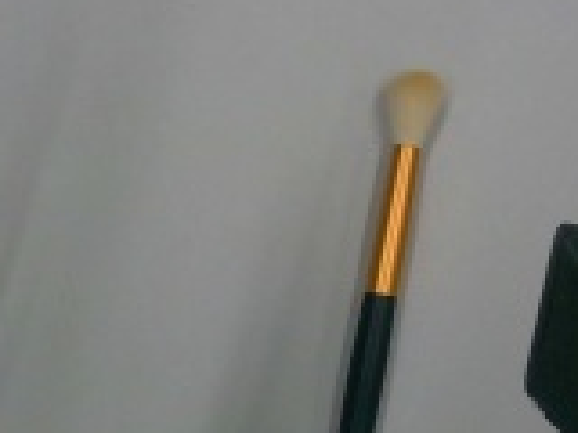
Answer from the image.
the spot at (x=30, y=214) depth (from camera): 18.9 centimetres
the brush at (x=363, y=391) camera distance: 18.4 centimetres
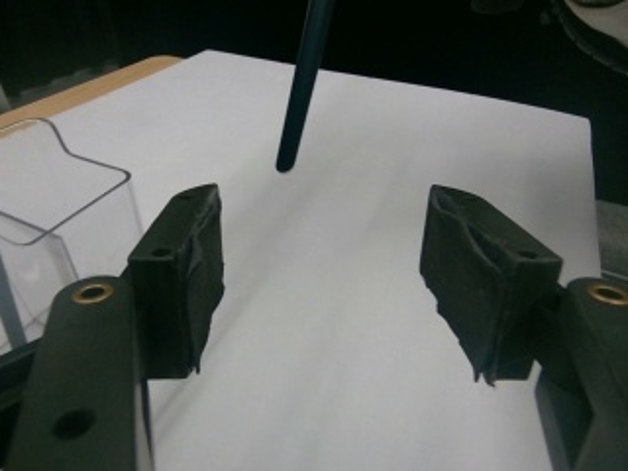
the spot at (x=4, y=89) depth (from camera): 203.8 centimetres
the spot at (x=2, y=63) camera distance: 199.7 centimetres
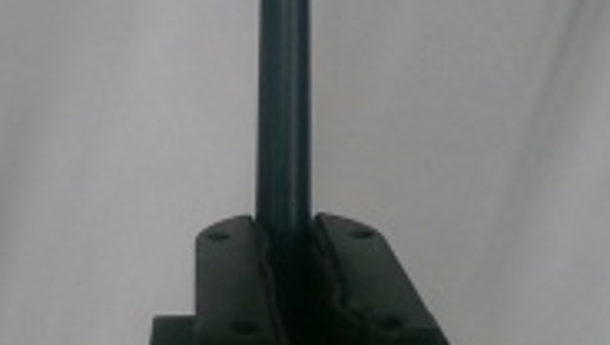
the handle at (x=283, y=31) depth (from camera): 8.8 centimetres
the spot at (x=336, y=210) camera distance: 20.3 centimetres
